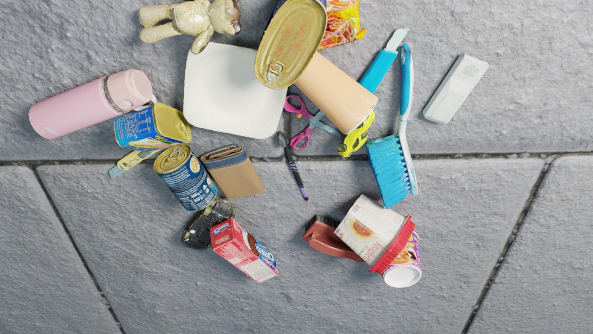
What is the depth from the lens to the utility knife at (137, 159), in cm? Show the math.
Edge pixels: (111, 178), (160, 149)
Actual size across the line of sight ≈ 10.8 cm
Size in the image = √((160 - 111)² + (178 - 149)²) = 57 px
Focal length ≈ 430 px
Distance from the camera = focal length × actual size / size in the image = 430 × 10.8 / 57 = 81.5 cm
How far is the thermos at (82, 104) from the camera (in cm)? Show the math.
Edge pixels: (32, 128), (150, 81)
Actual size across the line of sight ≈ 21.0 cm
Size in the image = √((150 - 32)² + (128 - 81)²) = 127 px
Distance from the camera = focal length × actual size / size in the image = 430 × 21.0 / 127 = 71.1 cm
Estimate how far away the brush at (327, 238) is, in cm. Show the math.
Edge pixels: (302, 236), (364, 261)
Actual size across the line of sight ≈ 14.5 cm
Size in the image = √((364 - 302)² + (261 - 236)²) = 67 px
Distance from the camera = focal length × actual size / size in the image = 430 × 14.5 / 67 = 93.1 cm
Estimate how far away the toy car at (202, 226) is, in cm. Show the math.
Edge pixels: (228, 200), (189, 247)
Actual size across the line of sight ≈ 13.0 cm
Size in the image = √((228 - 189)² + (247 - 200)²) = 61 px
Distance from the camera = focal length × actual size / size in the image = 430 × 13.0 / 61 = 91.6 cm
